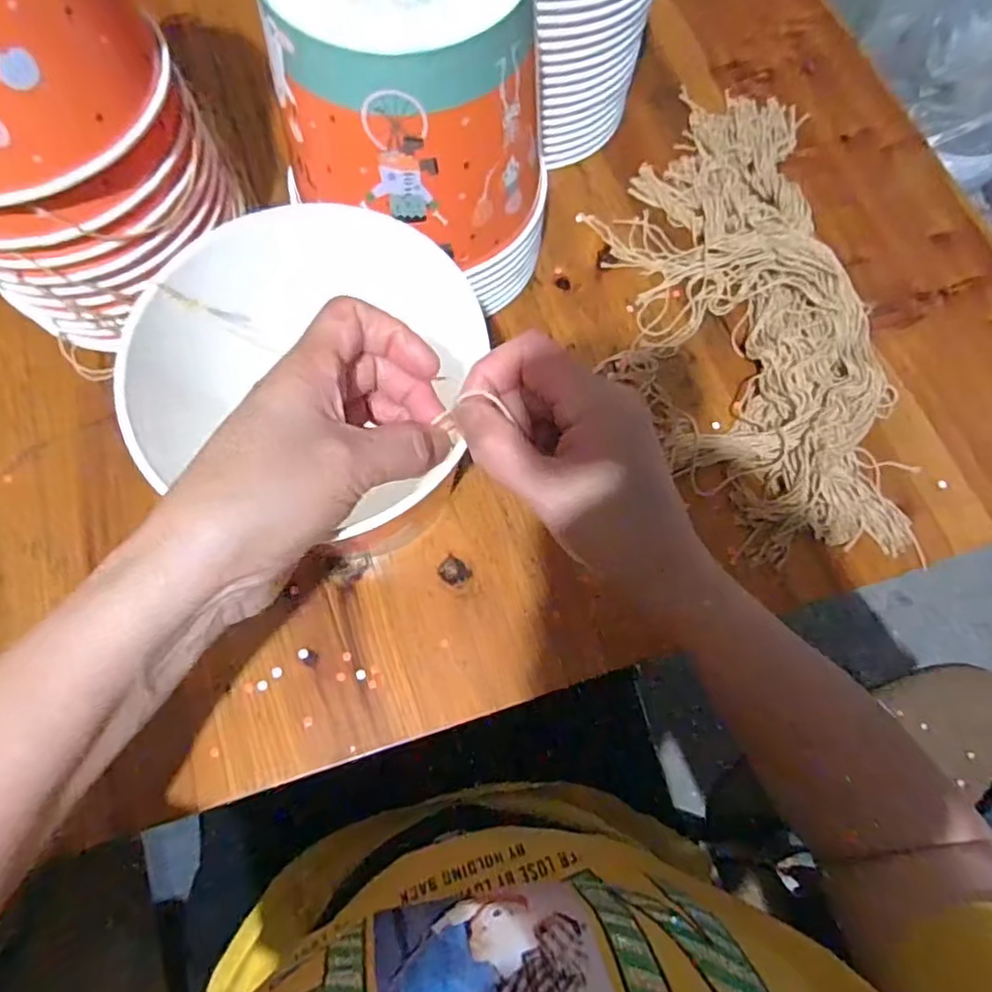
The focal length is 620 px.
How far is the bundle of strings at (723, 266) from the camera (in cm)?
44.4
